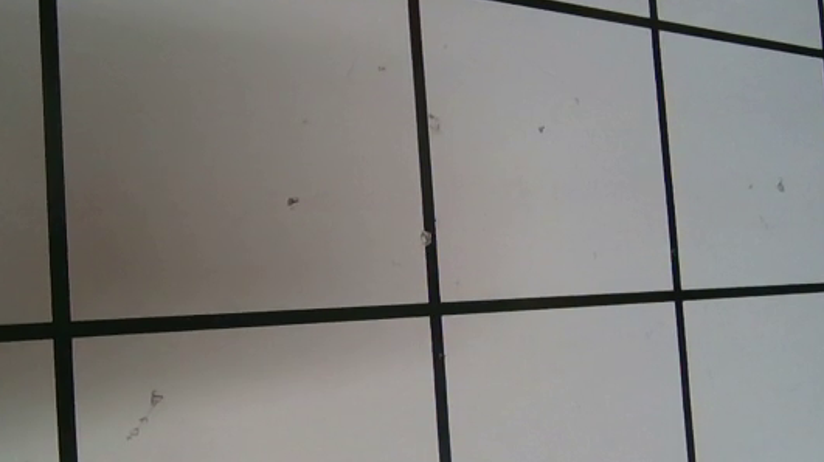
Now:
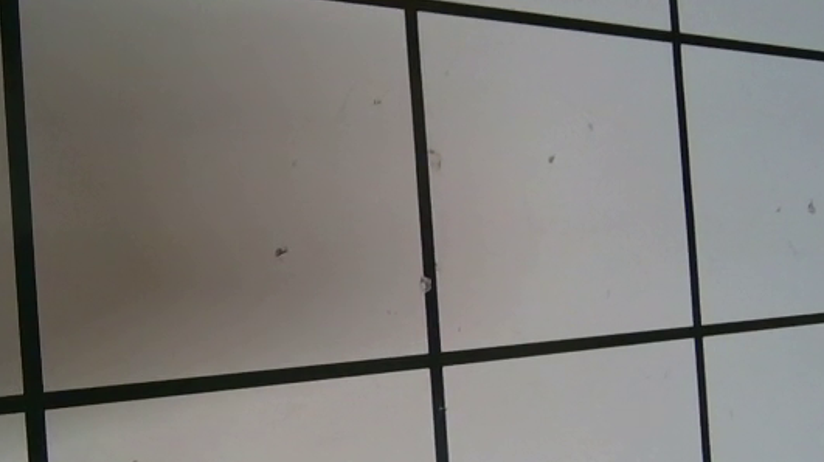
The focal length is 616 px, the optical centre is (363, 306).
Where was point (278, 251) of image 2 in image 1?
[290, 201]
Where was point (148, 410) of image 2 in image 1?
[168, 342]
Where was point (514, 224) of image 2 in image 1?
[507, 186]
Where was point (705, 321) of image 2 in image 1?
[684, 286]
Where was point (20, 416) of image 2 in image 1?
[48, 343]
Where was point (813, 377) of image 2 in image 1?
[785, 344]
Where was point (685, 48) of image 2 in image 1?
[662, 34]
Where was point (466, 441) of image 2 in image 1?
[464, 387]
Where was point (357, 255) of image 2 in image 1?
[363, 207]
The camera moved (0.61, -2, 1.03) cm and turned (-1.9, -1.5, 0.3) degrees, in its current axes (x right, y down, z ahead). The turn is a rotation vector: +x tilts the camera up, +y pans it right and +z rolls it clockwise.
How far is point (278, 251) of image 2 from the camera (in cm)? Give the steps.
In image 1: (290, 201)
Lens distortion: small
Without the rotation = (290, 201) rotated by (1.9, 1.5, -0.3) degrees = (305, 181)
Shift in y = 181 - 251 = -70 px
Pixels from centre = 181 - 306 = -125 px
Depth = (focal length · move down - pixels from centre · move ahead) / shift = (616 · (-2) - (-125) · 1.03) / (-70) = (-1232 - (-128.75)) / (-70) = -1103.25 / (-70) = 15.8 cm
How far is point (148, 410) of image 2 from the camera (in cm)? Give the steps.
In image 1: (168, 342)
Lens distortion: small
Without the rotation = (168, 342) rotated by (1.9, 1.5, -0.3) degrees = (186, 322)
Shift in y = 322 - 410 = -88 px
Pixels from centre = 322 - 306 = 16 px
Depth = (focal length · move down - pixels from centre · move ahead) / shift = (616 · (-2) - 16 · 1.03) / (-88) = (-1232 - 16.48) / (-88) = -1248.48 / (-88) = 14.2 cm
